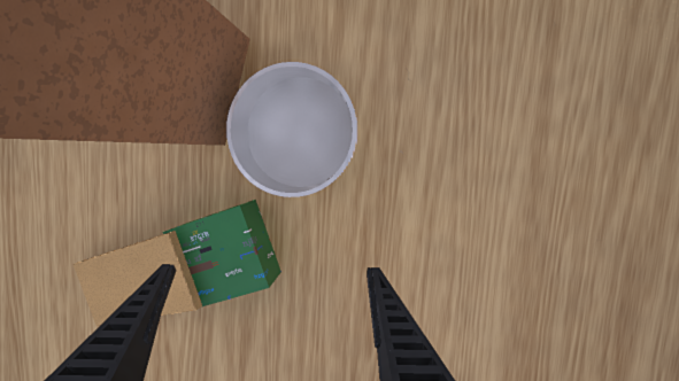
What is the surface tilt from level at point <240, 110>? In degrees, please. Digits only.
88

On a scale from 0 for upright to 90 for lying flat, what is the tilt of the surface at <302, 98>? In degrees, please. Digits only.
90

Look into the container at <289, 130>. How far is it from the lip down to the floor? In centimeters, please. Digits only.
2.5

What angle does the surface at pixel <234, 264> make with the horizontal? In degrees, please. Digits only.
0

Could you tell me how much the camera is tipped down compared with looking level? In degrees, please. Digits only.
81

